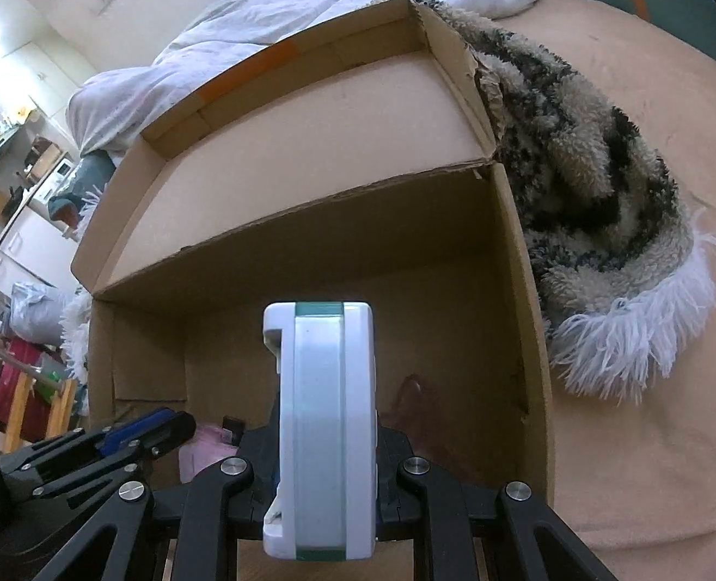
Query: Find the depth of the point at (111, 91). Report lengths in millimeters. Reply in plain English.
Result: The camera sees the point at (111, 91) at a depth of 381 mm.
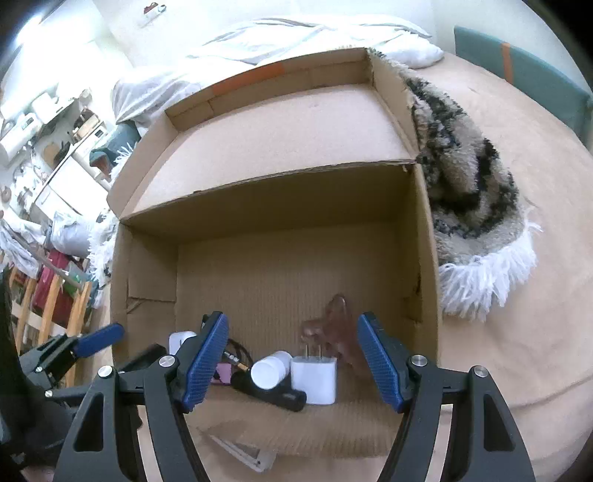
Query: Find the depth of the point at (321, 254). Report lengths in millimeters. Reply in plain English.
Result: The camera sees the point at (321, 254) at a depth of 226 mm.
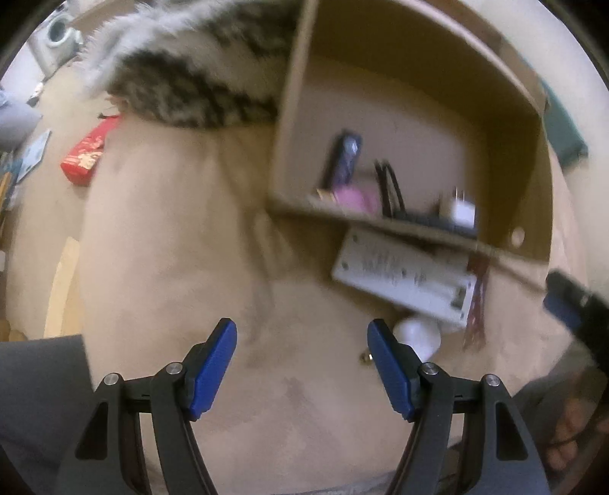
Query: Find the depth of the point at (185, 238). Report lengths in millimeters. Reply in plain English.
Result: The camera sees the point at (185, 238) at a depth of 158 mm.
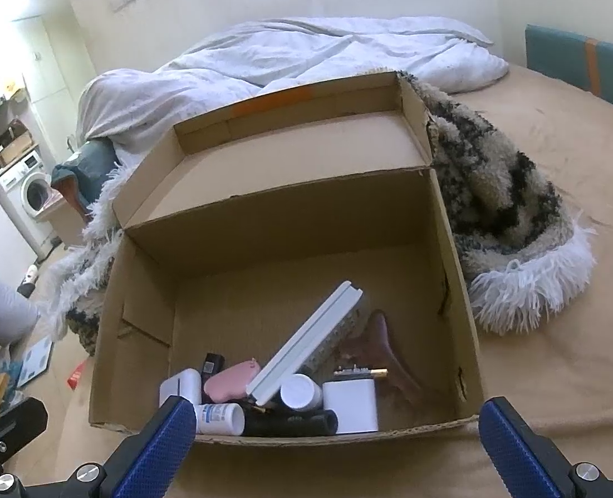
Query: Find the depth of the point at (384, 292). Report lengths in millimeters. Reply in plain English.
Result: The camera sees the point at (384, 292) at a depth of 301 mm.
